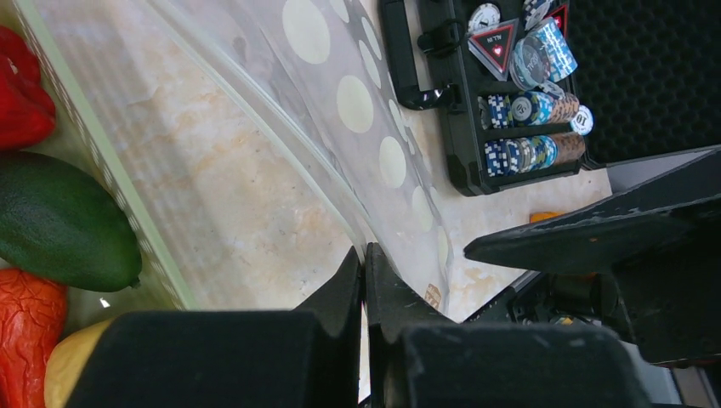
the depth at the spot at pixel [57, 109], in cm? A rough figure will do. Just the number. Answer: 23
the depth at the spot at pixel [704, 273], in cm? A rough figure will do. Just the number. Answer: 13
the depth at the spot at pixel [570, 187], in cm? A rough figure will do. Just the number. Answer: 57
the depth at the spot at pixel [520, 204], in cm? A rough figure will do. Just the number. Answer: 50
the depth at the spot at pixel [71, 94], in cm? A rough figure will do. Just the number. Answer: 18
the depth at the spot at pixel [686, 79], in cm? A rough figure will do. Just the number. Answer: 48
